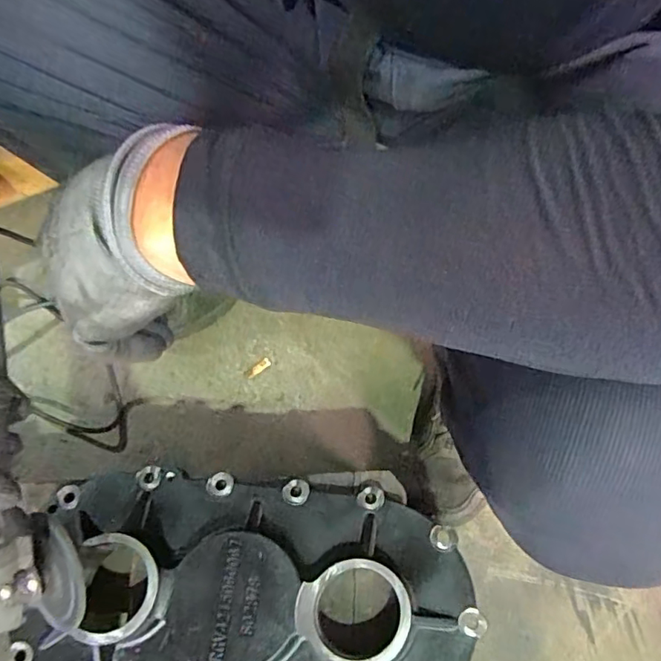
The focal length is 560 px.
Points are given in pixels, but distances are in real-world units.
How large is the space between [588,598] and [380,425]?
0.308 metres

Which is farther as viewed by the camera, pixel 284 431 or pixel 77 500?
pixel 284 431

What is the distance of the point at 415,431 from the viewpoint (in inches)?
25.86

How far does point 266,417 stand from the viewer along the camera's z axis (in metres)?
0.701

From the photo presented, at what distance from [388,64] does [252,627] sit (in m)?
0.435

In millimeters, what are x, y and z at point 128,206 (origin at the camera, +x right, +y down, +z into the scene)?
(-79, -48, 241)

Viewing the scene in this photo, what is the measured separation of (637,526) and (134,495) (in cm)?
44.6

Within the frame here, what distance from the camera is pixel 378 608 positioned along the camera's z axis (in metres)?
0.462

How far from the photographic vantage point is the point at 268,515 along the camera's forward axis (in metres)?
0.501

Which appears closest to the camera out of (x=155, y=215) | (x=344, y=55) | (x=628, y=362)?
(x=628, y=362)

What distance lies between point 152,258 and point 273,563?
317mm

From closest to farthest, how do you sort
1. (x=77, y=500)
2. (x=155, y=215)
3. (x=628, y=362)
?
(x=628, y=362)
(x=155, y=215)
(x=77, y=500)

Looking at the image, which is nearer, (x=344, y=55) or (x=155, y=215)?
(x=155, y=215)

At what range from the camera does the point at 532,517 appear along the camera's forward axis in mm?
216

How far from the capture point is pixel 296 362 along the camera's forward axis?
728 millimetres

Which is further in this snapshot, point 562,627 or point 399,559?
point 562,627

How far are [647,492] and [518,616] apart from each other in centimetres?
45.8

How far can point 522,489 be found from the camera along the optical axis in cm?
21.8

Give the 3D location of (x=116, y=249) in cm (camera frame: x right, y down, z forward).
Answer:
(-8.8, -3.2, 24.9)

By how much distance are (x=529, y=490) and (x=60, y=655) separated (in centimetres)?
45.6

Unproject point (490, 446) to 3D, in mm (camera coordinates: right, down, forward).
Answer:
(71, 52, 233)

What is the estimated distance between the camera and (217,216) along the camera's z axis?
223 mm

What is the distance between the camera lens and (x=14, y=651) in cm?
48.1
